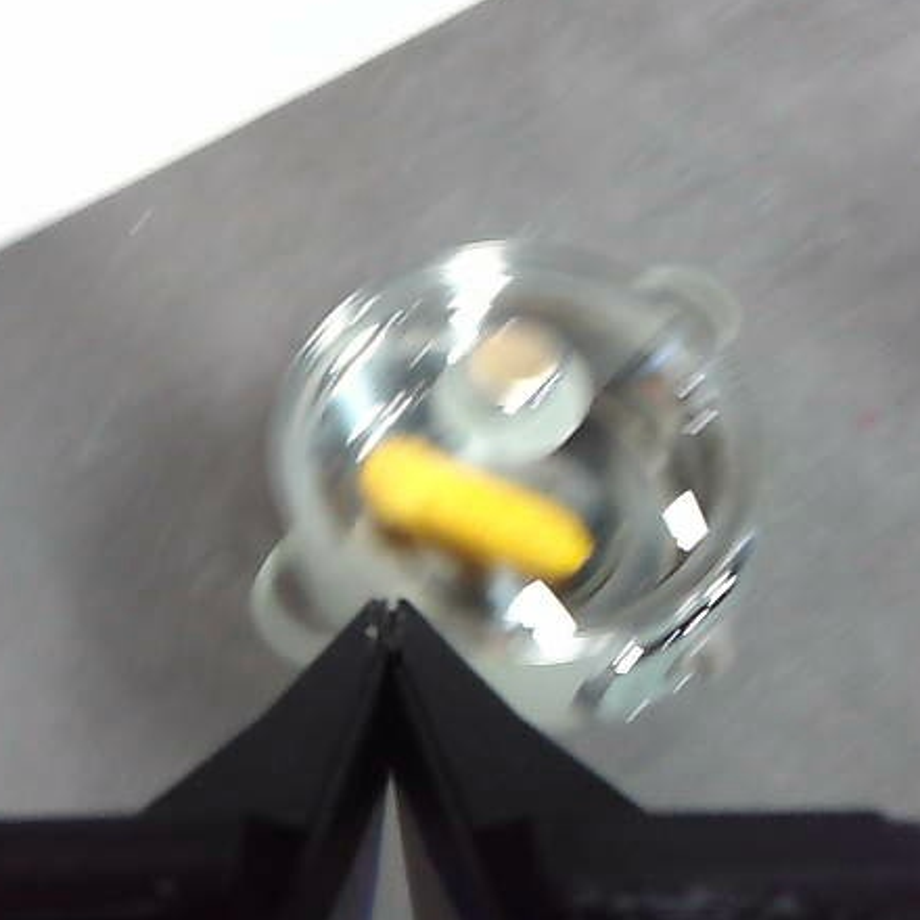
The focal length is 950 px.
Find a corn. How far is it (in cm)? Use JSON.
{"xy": [473, 509], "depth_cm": 51.9}
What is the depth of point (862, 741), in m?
0.520
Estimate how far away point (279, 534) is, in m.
0.614
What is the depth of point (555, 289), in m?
0.523
